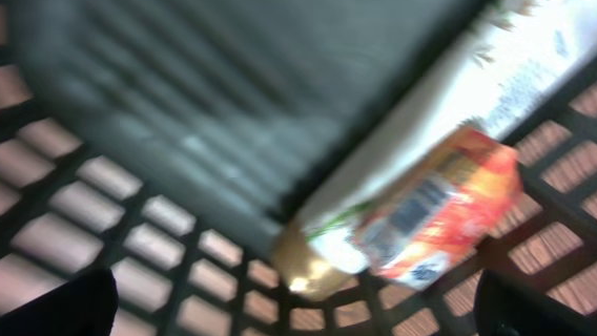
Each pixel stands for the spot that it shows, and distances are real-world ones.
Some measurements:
Operator: how far is it the spot at pixel (526, 191) to the spot at pixel (303, 270)
Round it. Spell it out.
Robot: Twelve centimetres
Operator: How much is the distance from the spot at pixel (81, 323) to the spot at pixel (39, 160)? Round it. Spell it out.
Robot: Ten centimetres
Operator: Where along the depth axis is the spot at pixel (303, 270), counting from the camera? Round it. Spell it out.
Robot: Eighteen centimetres
Operator: Find the distance between the spot at pixel (105, 211) and the spot at pixel (91, 135). Round it. Spell it out.
Robot: Five centimetres
Operator: Determine whether the spot at pixel (105, 211) or the spot at pixel (81, 323) is closer to the camera.
Robot: The spot at pixel (81, 323)
Operator: Please tell me the depth of the spot at pixel (526, 191) as seen from the camera. Round it. Spell it out.
Robot: Seventeen centimetres
Operator: Identify the one closer to the camera: the spot at pixel (528, 2) or the spot at pixel (91, 135).
Robot: The spot at pixel (528, 2)
